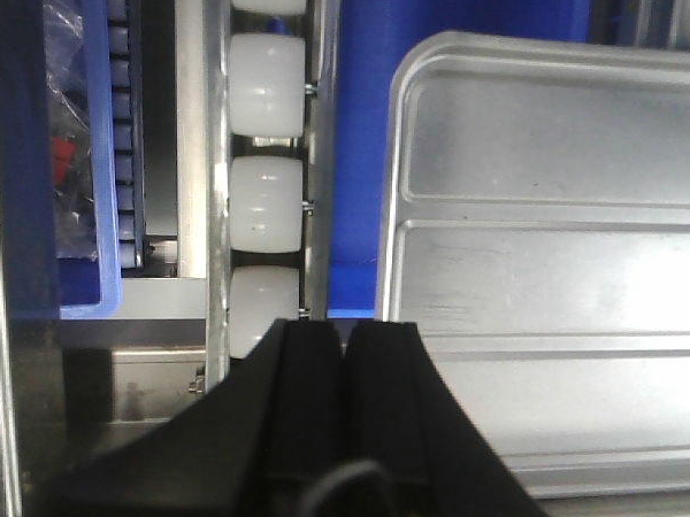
Along the camera's viewing axis, the rollers located at x=265, y=207 are 17.7 centimeters out.
The scene depth at the tray located at x=554, y=277 is 18.3 centimeters.
Measured in 3D, the distance from the rollers located at x=265, y=207 to pixel x=630, y=105 is 11.3 centimeters.
Judging by eye, pixel x=273, y=162 is 18.2 centimeters from the camera.
The scene depth at pixel x=429, y=77 is 15.4 centimeters.
The distance between the lens and pixel x=604, y=371 is 19.2 centimeters.
Pixel x=335, y=382 is at a depth of 9.6 centimeters.
